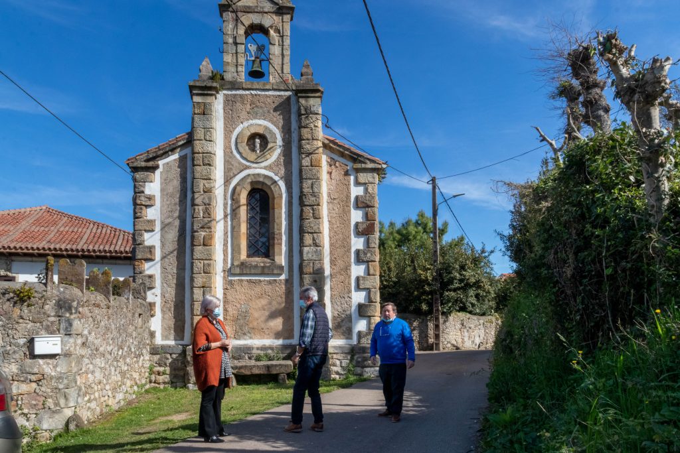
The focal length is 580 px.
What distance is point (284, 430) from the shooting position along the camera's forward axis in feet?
23.0

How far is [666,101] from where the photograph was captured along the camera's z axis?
263 inches

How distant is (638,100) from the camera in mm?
6387

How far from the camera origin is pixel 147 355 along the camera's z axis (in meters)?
12.1

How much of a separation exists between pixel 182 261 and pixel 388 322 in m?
6.07

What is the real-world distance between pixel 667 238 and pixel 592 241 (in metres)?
0.77

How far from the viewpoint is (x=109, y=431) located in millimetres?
7770

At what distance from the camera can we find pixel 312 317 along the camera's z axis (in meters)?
7.00

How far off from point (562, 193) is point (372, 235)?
18.7ft

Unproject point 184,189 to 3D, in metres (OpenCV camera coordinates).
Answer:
(-3.39, -0.81, 12.71)

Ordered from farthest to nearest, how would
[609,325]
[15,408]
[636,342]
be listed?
[15,408] → [609,325] → [636,342]

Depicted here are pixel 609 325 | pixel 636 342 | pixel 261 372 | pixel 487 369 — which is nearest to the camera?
pixel 636 342

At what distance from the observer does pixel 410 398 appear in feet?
31.6

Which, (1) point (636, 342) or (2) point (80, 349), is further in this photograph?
(2) point (80, 349)

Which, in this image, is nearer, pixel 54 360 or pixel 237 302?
pixel 54 360

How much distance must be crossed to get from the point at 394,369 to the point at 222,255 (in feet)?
19.4

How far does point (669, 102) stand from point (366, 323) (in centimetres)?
738

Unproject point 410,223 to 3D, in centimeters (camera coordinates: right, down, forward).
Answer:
(500, -24, 4147)

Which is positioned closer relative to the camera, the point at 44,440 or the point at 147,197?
the point at 44,440

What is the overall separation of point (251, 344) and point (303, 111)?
521 centimetres

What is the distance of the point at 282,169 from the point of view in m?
12.9

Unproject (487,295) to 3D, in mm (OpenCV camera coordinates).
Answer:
(6271, 2931, 24656)

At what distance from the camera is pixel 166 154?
1273cm
